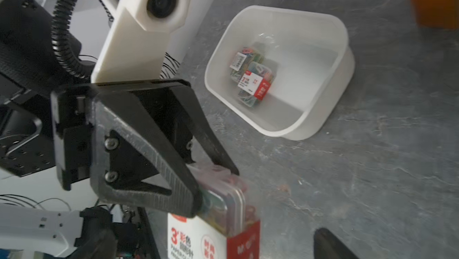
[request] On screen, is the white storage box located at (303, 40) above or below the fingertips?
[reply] above
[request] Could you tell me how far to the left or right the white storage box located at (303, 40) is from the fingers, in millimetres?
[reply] right 143
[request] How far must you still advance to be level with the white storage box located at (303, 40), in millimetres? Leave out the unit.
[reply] 325
